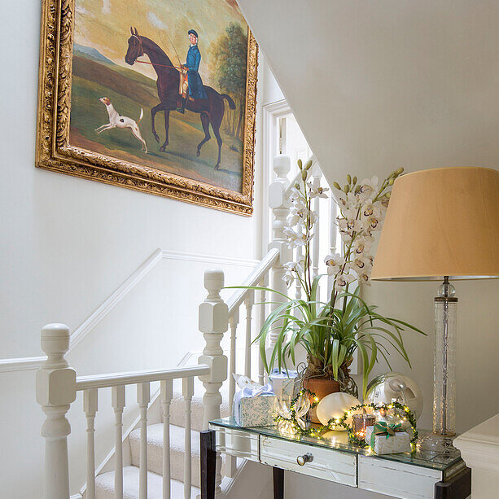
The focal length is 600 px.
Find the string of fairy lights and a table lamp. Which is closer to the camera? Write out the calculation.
String of fairy lights: at (342, 419), depth ≈ 188.8 cm
Table lamp: at (447, 252), depth ≈ 155.4 cm
Comparison: 155.4 < 188.8
Answer: table lamp
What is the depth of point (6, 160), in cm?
279.5
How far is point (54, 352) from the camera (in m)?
1.90
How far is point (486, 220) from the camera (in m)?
1.57
